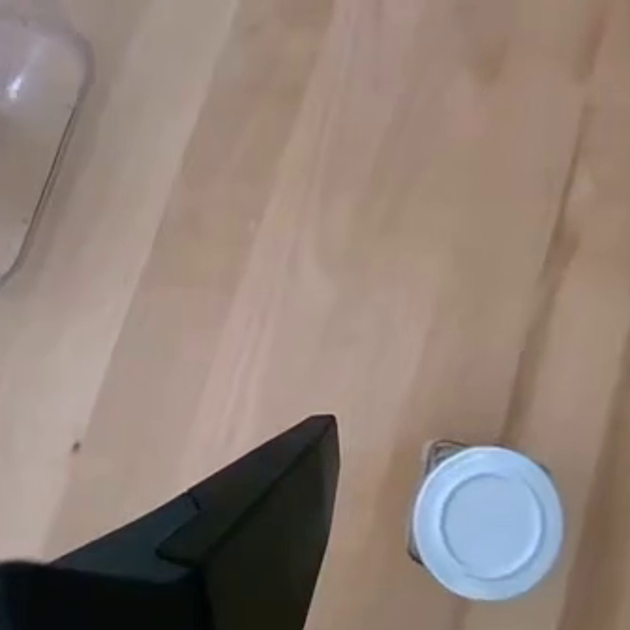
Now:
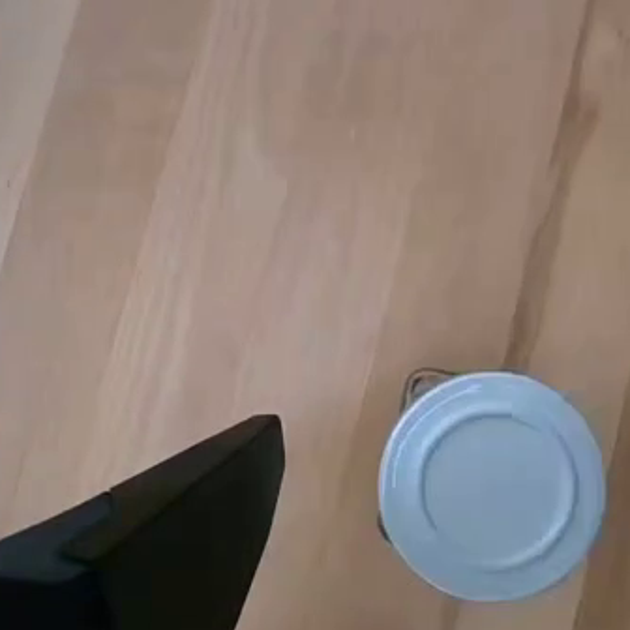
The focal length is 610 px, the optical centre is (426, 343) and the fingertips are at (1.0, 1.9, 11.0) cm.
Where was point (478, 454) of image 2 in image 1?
[481, 501]
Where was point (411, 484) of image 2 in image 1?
[435, 520]
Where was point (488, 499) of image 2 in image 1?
[486, 530]
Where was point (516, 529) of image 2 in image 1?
[504, 550]
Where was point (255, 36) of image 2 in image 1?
[317, 175]
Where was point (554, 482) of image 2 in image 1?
[530, 519]
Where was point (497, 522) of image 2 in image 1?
[492, 545]
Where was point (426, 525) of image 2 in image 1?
[445, 547]
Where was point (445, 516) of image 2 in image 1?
[457, 541]
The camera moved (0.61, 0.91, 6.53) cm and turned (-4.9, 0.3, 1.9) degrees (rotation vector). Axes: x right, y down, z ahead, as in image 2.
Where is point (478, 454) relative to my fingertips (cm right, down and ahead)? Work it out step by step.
Match in image 1: (481, 501)
Lens distortion: small, but the shift is too small to rely on once the turn is undone
Depth by eye ≈ 11.6 cm
Right of the camera = (x - centre x) · depth / focal length = (478 - 426) · 11.6 / 610 = 1.0 cm
Down from the camera = (y - centre y) · depth / focal length = (454 - 343) · 11.6 / 610 = 2.1 cm
From the fingertips = (right, down, depth) - fingertips = (1.0, 2.1, 11.6) - (1.0, 1.9, 11.0) = (0.0, 0.2, 0.6) cm
If I closed now, would that point be between the fingertips? maybe
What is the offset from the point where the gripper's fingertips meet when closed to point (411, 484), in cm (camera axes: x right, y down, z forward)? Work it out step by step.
Match in image 1: (435, 520)
Lens distortion: small
With the camera's turn undone = (435, 520) rotated by (4.9, -0.3, -1.9) degrees = (437, 464)
Disparity in x = 437 - 411 = 26 px
Pixels from centre = 437 - 426 = 11 px
Depth = (focal length · move right - pixels from centre · move ahead) / disparity = (610 · 0.61 - 11 · 6.53) / 26 = (372.1 - 71.83) / 26 = 300.27 / 26 = 11.5 cm
Right of the camera = (x - centre x) · depth / focal length = (411 - 426) · 11.5 / 610 = -0.3 cm
Down from the camera = (y - centre y) · depth / focal length = (484 - 343) · 11.5 / 610 = 2.7 cm
From the fingertips = (right, down, depth) - fingertips = (-0.3, 2.7, 11.5) - (1.0, 1.9, 11.0) = (-1.3, 0.8, 0.5) cm
If I closed now, would that point be between the fingertips? yes
